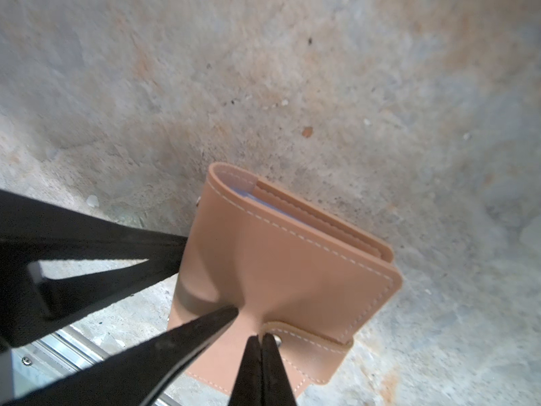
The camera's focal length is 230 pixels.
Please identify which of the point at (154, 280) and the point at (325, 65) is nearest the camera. The point at (325, 65)
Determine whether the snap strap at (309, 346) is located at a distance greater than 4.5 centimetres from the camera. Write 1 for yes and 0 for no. 1
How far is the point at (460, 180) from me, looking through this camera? 7.7 centimetres
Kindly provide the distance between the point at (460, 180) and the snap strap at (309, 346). 7.5 centimetres
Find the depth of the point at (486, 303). 8.8 centimetres
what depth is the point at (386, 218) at 8.7 centimetres
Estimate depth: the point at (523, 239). 7.9 centimetres
